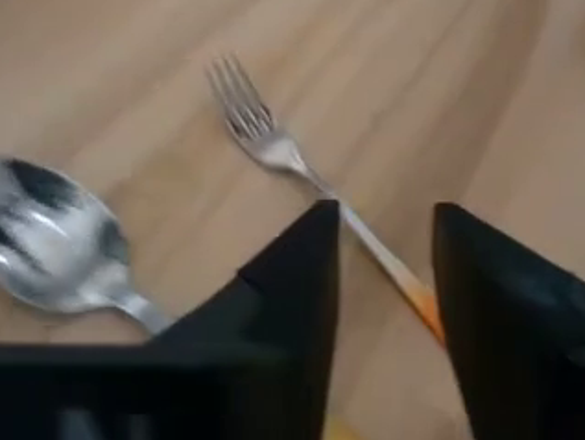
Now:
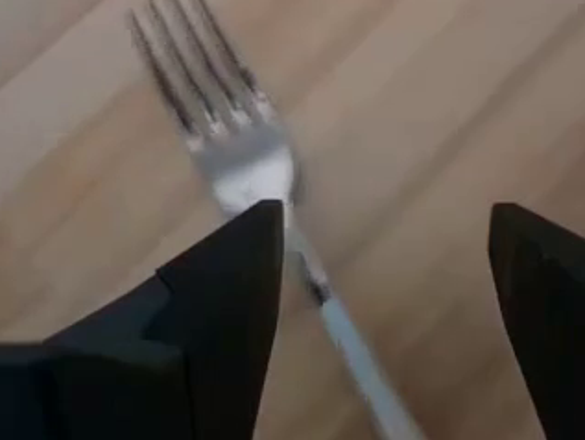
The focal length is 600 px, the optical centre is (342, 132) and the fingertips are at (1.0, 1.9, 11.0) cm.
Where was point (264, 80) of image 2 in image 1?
[273, 107]
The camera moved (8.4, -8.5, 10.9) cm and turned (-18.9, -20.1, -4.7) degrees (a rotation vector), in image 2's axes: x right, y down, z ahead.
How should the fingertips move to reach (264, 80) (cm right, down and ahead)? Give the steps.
In image 1: (273, 107)
Lens distortion: small
Corrected for the turn = (273, 107) rotated by (18.9, 20.1, 4.7) degrees = (503, -104)
Disparity in x = 503 - 264 = 239 px
Pixels from centre = 503 - 342 = 161 px
Depth = (focal length · move right - pixels from centre · move ahead) / disparity = (600 · 8.4 - 161 · 10.9) / 239 = (5040 - 1754.9) / 239 = 3285.1 / 239 = 13.7 cm
Right of the camera = (x - centre x) · depth / focal length = (264 - 342) · 13.7 / 600 = -1.8 cm
Down from the camera = (y - centre y) · depth / focal length = (80 - 132) · 13.7 / 600 = -1.2 cm
From the fingertips = (right, down, depth) - fingertips = (-1.8, -1.2, 13.7) - (1.0, 1.9, 11.0) = (-2.8, -3.1, 2.7) cm
Between the fingers? no
